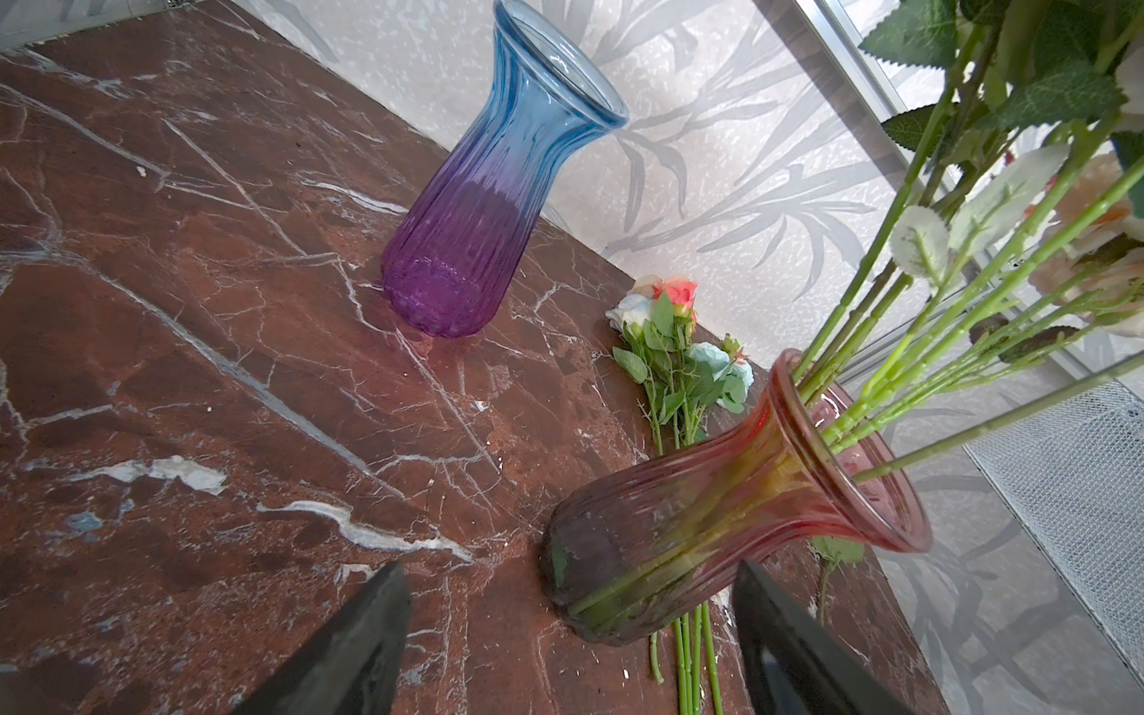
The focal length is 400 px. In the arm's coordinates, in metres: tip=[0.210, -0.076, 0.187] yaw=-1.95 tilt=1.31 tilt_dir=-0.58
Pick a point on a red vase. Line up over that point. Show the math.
Red vase: at (649, 540)
Where the gripper would land: (341, 691)
Offset right in the picture ≈ 0.123 m
Offset up in the picture ≈ 0.064 m
Picture right, in the arm's axes = (cos(yaw), sin(yaw)) = (cos(-1.95), sin(-1.95)) = (-0.370, -0.929)
Picture up, in the arm's axes = (-sin(yaw), cos(yaw)) = (0.929, -0.370)
Move = offset right * picture right + offset up * picture up = 0.123 * (-0.370, -0.929) + 0.064 * (0.929, -0.370) = (0.014, -0.138) m
Goal = tip + move = (0.210, -0.076) + (0.014, -0.138) = (0.224, -0.214) m
Distance to move = sqrt(0.014^2 + (-0.138)^2) = 0.139 m
Lined up already (within 0.02 m)? 0.139 >= 0.02, so no
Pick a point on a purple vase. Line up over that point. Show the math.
Purple vase: at (454, 251)
Where the gripper would land: (341, 691)
Offset right in the picture ≈ -0.028 m, ignoring height (the point only appears right of the landing spot because of the viewpoint)
Offset up in the picture ≈ 0.236 m
Picture right, in the arm's axes = (cos(yaw), sin(yaw)) = (cos(-1.95), sin(-1.95)) = (-0.370, -0.929)
Picture up, in the arm's axes = (-sin(yaw), cos(yaw)) = (0.929, -0.370)
Move = offset right * picture right + offset up * picture up = -0.028 * (-0.370, -0.929) + 0.236 * (0.929, -0.370) = (0.230, -0.061) m
Goal = tip + move = (0.210, -0.076) + (0.230, -0.061) = (0.440, -0.137) m
Distance to move = sqrt(0.230^2 + (-0.061)^2) = 0.238 m
Lined up already (within 0.02 m)? 0.238 >= 0.02, so no
